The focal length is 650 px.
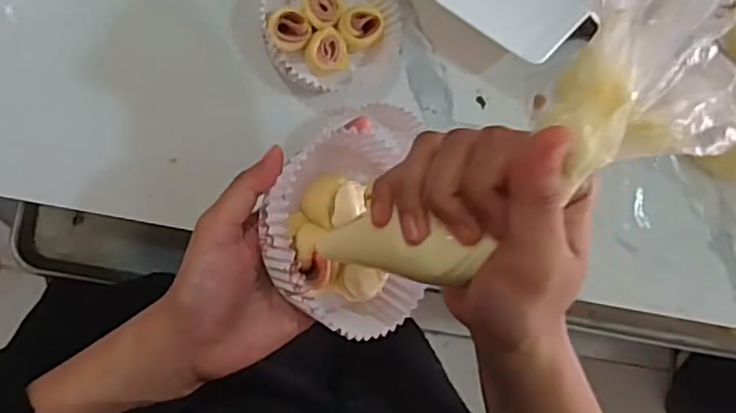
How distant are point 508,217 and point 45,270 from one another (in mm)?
518

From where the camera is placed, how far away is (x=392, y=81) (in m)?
0.488

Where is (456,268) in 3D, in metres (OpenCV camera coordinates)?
(0.032, 0.023, 0.258)

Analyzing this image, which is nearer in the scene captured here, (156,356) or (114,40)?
(156,356)

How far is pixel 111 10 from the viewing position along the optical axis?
433mm

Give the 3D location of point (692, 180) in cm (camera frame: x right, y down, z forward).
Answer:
(25.9, -2.4, 56.9)

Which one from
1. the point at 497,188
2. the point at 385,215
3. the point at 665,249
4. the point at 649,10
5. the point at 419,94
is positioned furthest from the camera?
the point at 665,249

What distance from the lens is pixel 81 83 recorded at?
16.88 inches

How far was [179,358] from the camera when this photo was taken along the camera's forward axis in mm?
308

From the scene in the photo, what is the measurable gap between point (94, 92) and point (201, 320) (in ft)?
0.716

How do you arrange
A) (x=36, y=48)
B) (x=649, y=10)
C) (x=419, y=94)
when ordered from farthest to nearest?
(x=419, y=94), (x=36, y=48), (x=649, y=10)

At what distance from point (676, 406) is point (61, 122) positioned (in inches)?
58.17

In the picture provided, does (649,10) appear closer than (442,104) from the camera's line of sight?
Yes

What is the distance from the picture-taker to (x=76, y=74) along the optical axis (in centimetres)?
42.8

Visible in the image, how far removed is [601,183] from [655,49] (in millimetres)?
359

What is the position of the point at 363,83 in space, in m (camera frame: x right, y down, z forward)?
(-0.005, -0.092, 0.478)

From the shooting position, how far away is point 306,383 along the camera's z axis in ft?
1.291

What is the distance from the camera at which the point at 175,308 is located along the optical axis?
0.986 feet

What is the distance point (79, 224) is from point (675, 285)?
52.9 centimetres

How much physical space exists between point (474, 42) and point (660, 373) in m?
1.259

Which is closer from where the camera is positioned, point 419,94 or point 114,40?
point 114,40

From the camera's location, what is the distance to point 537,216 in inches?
9.03

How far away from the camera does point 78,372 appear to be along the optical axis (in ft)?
1.000
